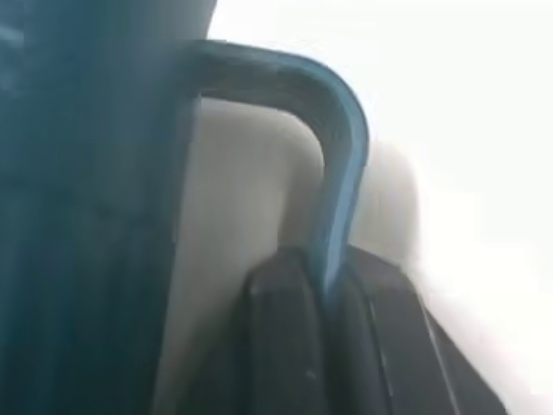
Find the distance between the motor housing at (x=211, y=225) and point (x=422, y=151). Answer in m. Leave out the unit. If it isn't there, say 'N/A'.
N/A
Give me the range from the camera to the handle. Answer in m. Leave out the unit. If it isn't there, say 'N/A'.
0.09
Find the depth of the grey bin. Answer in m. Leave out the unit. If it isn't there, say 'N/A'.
N/A
